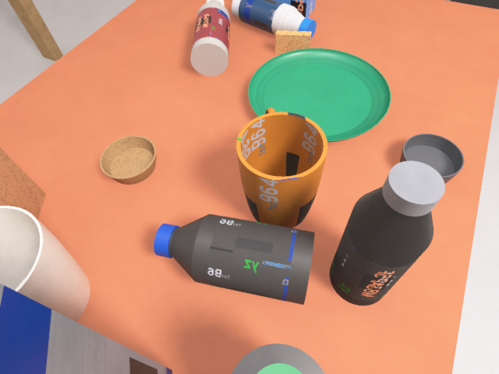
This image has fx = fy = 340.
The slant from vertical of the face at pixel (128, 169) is 90 degrees.
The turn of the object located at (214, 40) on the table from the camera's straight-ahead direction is 4 degrees.
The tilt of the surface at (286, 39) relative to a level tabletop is 90 degrees.
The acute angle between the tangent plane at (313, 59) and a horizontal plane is 25 degrees.
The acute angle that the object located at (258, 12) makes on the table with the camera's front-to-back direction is 46 degrees.
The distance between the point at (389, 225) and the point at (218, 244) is 13.2 centimetres.
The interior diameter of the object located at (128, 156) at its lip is 6.1 centimetres.
